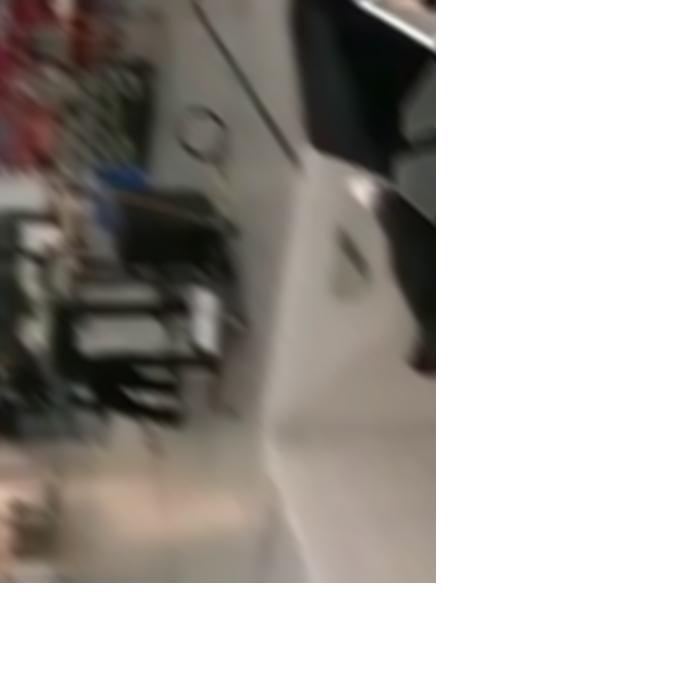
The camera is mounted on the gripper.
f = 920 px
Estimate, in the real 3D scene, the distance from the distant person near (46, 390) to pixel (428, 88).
About 4.31 m.

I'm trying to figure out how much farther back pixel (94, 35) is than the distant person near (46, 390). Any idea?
1.08 m, approximately.

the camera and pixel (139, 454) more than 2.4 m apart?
yes

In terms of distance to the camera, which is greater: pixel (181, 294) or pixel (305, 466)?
Farther: pixel (181, 294)

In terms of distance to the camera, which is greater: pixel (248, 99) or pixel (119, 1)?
That's pixel (119, 1).

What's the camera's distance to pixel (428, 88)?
0.09 m, roughly.

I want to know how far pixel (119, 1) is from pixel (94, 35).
Straight line: 0.25 m.

